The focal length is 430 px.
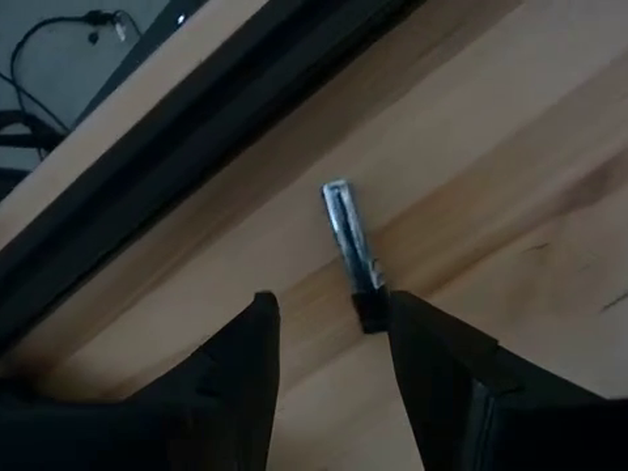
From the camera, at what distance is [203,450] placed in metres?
0.047

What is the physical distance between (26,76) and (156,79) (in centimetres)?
121.2

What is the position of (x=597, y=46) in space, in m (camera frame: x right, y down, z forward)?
(0.070, -0.047, 0.108)

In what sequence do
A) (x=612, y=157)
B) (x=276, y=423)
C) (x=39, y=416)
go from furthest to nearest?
(x=276, y=423), (x=612, y=157), (x=39, y=416)

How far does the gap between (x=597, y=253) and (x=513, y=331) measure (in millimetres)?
29

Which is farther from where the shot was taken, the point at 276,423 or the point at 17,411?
the point at 276,423

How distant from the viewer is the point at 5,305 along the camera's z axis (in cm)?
12.5

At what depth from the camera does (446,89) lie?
0.115 meters

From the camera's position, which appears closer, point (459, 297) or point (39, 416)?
point (39, 416)

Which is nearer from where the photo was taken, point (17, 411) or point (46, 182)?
point (17, 411)

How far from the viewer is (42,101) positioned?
41.25 inches

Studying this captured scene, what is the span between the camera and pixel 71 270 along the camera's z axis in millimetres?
123

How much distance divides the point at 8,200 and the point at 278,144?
0.097 m

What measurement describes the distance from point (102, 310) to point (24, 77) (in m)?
1.220

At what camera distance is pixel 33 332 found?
0.465ft

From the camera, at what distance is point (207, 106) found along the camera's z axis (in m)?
0.108

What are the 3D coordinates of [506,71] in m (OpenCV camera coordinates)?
(0.050, -0.042, 0.112)

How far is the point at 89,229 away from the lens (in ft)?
0.386

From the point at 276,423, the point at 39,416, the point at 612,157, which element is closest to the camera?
the point at 39,416

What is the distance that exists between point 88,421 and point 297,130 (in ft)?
0.327

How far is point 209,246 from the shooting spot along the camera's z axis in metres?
0.129

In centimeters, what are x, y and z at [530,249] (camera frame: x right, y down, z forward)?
(5.7, 0.4, 11.5)

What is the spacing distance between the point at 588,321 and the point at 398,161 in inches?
2.57
